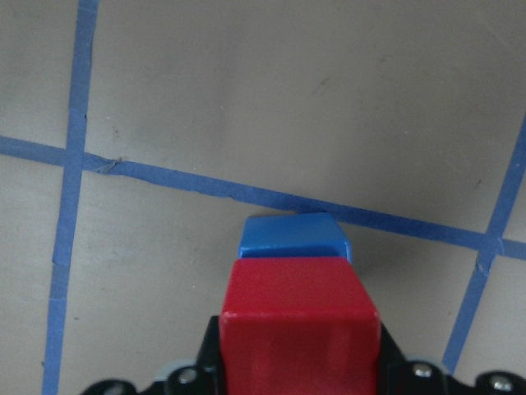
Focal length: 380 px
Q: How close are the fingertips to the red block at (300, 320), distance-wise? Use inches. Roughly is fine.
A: 2 in.
